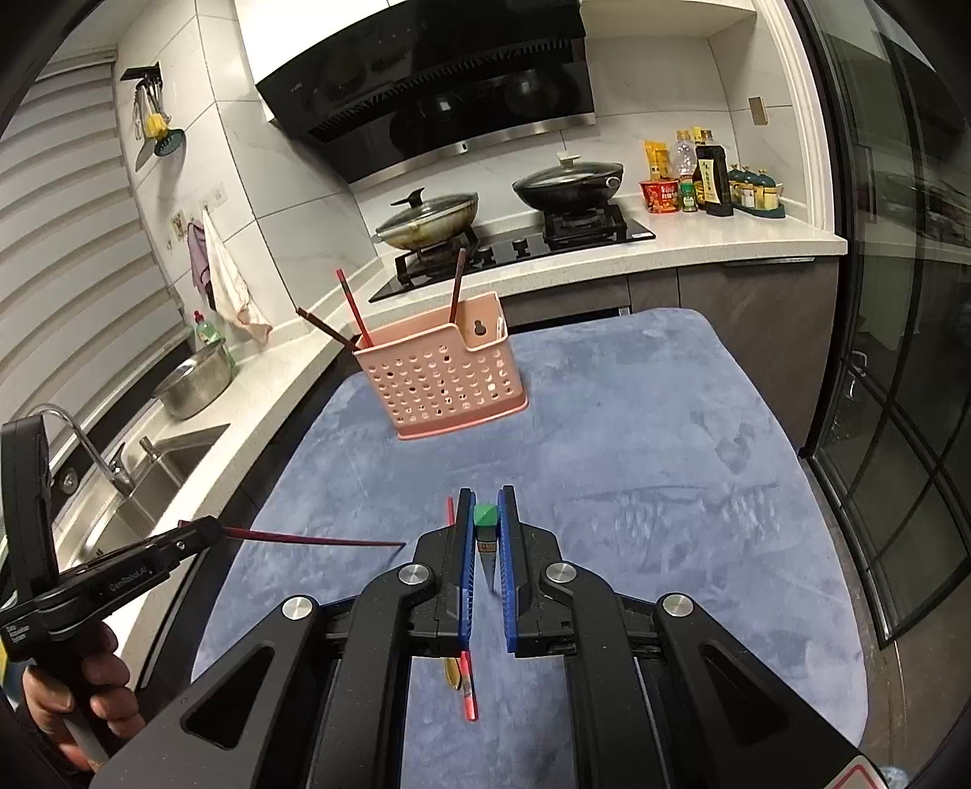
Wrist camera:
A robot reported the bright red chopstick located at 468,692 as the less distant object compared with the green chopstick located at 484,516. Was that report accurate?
no

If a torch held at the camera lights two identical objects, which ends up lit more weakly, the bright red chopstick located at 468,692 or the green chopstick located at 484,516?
the bright red chopstick

